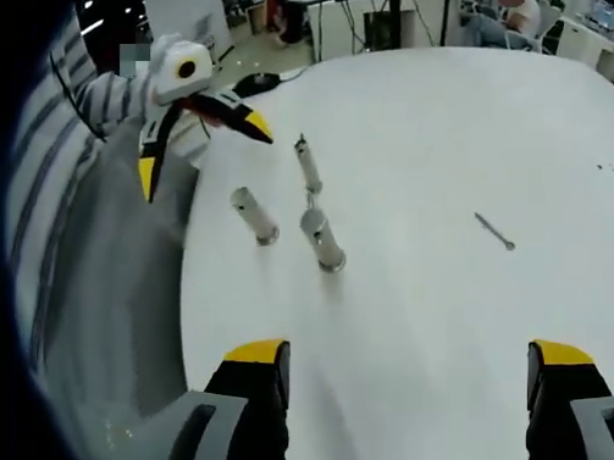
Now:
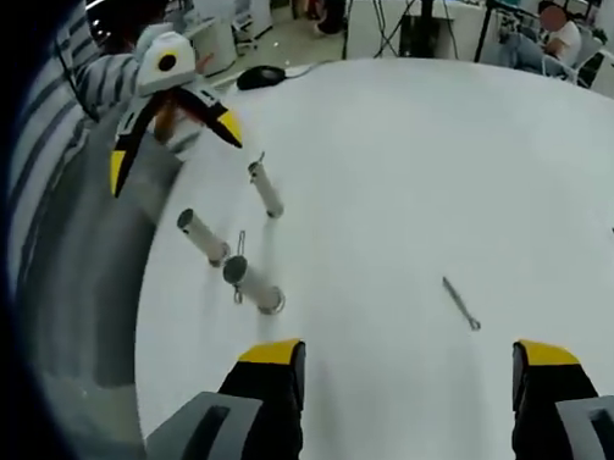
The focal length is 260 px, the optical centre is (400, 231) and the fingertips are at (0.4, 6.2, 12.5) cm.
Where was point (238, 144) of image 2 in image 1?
[268, 140]
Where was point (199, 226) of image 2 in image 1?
[252, 202]
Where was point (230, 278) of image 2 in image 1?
[308, 228]
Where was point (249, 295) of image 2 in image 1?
[318, 250]
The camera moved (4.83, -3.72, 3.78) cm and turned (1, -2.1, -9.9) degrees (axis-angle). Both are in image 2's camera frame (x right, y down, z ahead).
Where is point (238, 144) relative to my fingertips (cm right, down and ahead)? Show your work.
Same point in image 1: (268, 140)
Lens distortion: too large to triangulate
Depth ≈ 23.0 cm
Right of the camera ≈ -17.5 cm
Down from the camera ≈ -9.4 cm
Offset = (right, down, depth) − fingertips = (-17.5, -9.4, 23.0) − (0.4, 6.2, 12.5) = (-17.9, -15.6, 10.5) cm
Between the fingers? no
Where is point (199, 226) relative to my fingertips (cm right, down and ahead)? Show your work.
Same point in image 1: (252, 202)
Lens distortion: too large to triangulate
Depth ≈ 16.2 cm
Right of the camera ≈ -16.1 cm
Down from the camera ≈ -0.4 cm
Offset = (right, down, depth) − fingertips = (-16.1, -0.4, 16.2) − (0.4, 6.2, 12.5) = (-16.5, -6.6, 3.7) cm
Between the fingers? no
